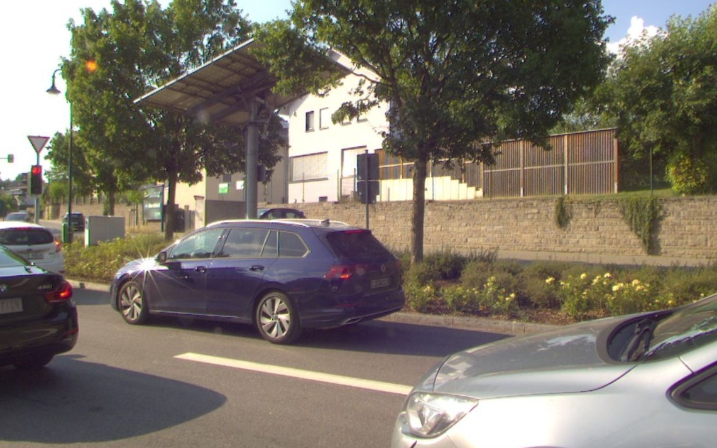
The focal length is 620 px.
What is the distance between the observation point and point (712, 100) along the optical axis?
20.3 metres

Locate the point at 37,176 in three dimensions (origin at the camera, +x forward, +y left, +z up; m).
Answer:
(24.05, 12.73, 1.79)

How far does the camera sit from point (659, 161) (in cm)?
2584

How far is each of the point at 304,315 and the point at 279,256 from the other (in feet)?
2.80

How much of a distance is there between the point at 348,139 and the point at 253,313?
3277 cm

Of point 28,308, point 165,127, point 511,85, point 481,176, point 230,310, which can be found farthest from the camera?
point 481,176

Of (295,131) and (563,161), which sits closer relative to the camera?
(563,161)

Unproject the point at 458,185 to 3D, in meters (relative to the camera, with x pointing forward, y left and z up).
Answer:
(30.43, -4.88, 1.85)

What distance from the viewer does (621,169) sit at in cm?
2728

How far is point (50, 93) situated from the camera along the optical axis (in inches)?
876

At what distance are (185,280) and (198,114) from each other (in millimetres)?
8529

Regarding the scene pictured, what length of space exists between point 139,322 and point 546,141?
28.2ft

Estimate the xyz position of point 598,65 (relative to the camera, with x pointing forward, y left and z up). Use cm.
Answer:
(980, -377, 241)

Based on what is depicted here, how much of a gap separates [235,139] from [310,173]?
79.5ft

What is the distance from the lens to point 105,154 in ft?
57.0

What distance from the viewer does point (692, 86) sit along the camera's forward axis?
21.7 metres

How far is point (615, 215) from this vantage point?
22181 millimetres

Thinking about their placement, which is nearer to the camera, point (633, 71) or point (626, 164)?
point (633, 71)

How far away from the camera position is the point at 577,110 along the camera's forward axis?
10.7 meters

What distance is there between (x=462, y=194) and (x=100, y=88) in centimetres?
1830

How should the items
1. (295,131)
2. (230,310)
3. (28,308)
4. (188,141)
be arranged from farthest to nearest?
(295,131)
(188,141)
(230,310)
(28,308)

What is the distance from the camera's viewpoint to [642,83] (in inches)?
791

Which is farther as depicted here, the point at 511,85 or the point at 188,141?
the point at 188,141
